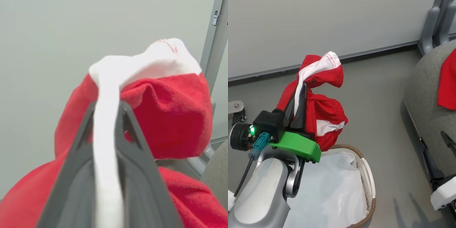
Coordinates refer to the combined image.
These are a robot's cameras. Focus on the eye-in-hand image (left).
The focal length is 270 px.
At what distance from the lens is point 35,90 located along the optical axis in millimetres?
534

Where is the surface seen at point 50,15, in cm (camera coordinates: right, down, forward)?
(-11.4, -18.0, 47.4)

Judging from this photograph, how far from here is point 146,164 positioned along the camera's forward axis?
76mm

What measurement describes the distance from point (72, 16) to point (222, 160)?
1.282 feet

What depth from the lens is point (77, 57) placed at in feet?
1.775

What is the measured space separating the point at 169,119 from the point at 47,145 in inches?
21.01

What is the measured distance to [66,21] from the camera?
49.4cm

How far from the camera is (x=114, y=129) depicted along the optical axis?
0.083 metres

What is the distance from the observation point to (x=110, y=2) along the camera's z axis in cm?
51.6

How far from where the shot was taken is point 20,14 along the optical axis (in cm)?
44.9

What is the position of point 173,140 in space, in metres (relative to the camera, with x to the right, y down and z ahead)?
(0.026, 0.012, 0.121)

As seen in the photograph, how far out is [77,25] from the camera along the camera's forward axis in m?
0.508

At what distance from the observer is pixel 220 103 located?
850 mm

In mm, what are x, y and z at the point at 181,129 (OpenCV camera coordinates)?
(29, 6, 117)
